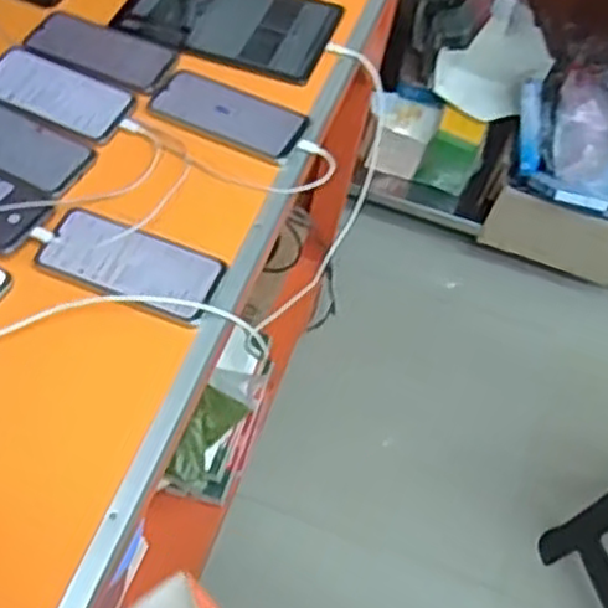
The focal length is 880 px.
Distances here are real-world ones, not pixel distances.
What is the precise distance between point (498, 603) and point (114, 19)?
3.777 feet

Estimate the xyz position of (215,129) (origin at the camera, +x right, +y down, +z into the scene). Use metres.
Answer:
(-0.095, -0.186, 0.931)

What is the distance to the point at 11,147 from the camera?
0.872 meters

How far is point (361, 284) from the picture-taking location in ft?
6.613

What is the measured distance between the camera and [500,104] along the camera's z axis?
5.937 ft

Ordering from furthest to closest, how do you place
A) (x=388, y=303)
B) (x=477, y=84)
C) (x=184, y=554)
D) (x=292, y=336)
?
(x=388, y=303) → (x=477, y=84) → (x=292, y=336) → (x=184, y=554)

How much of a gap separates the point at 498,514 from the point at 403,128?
0.795 meters

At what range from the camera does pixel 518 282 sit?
194.8cm

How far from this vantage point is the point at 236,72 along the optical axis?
39.03 inches

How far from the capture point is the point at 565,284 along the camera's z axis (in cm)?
192.2

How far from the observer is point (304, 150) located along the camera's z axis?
0.923 meters

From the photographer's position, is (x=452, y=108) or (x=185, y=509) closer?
(x=185, y=509)

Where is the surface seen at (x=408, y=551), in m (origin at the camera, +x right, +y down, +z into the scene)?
(0.197, 0.467, 1.688)

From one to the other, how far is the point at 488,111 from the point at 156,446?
130.6cm

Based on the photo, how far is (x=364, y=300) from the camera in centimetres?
203.1

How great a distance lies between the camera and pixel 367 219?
1.963 metres

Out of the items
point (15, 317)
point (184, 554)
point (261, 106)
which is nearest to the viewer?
point (15, 317)

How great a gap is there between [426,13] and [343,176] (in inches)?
19.34

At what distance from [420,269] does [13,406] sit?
1337 mm

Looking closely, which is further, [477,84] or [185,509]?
[477,84]

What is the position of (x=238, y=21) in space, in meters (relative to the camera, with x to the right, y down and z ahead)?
(-0.078, -0.338, 1.043)

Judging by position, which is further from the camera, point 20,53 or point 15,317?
point 20,53

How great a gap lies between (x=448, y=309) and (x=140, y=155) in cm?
121.6
